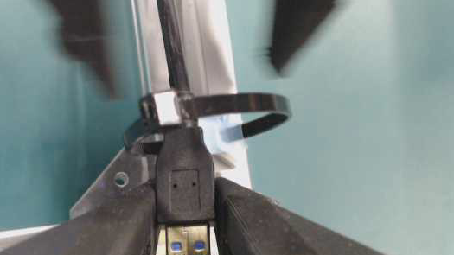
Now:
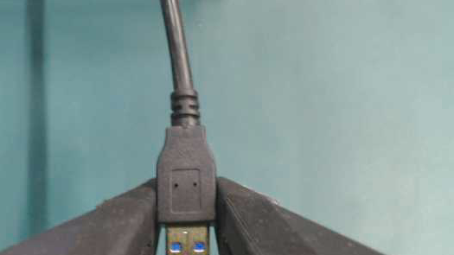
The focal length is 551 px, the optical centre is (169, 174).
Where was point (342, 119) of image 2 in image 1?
out of view
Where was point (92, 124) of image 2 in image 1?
out of view
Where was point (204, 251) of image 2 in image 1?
moved
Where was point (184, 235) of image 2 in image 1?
moved
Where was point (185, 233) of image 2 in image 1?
moved
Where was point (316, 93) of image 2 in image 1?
out of view
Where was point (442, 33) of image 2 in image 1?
out of view
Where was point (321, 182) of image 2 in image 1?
out of view
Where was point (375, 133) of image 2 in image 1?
out of view
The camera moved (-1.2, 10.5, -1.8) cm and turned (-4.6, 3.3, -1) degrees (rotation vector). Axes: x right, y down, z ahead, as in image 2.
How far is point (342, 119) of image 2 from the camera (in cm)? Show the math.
Match in image 1: out of view, so can't triangulate
Estimated depth ≈ 23.7 cm
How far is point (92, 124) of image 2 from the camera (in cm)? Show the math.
Match in image 1: out of view, so can't triangulate
Estimated depth ≈ 21.5 cm
